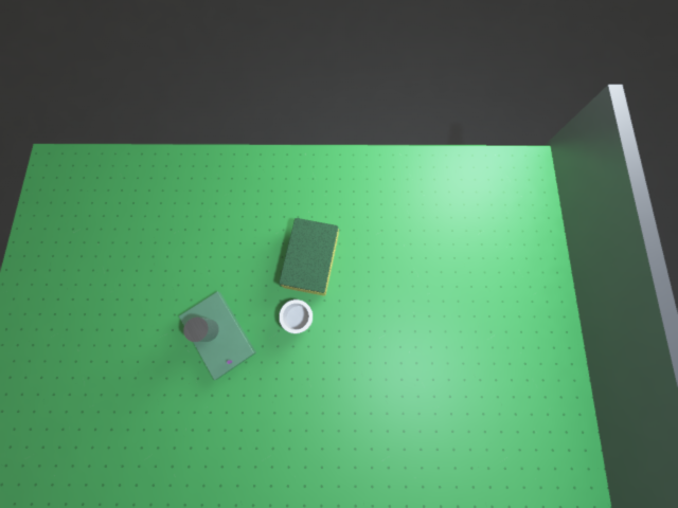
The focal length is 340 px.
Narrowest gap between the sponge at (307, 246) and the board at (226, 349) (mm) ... 90 mm
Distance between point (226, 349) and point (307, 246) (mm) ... 202 mm
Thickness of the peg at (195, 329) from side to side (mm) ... 35 mm
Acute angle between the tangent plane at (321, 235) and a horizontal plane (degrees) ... 0°
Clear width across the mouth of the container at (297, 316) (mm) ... 40 mm
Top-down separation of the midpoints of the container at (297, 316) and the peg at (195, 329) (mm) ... 140 mm
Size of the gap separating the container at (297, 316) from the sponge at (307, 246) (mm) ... 18 mm
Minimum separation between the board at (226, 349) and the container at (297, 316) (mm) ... 59 mm
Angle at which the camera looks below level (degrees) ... 76°
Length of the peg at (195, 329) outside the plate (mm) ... 44 mm
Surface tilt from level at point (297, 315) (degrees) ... 0°
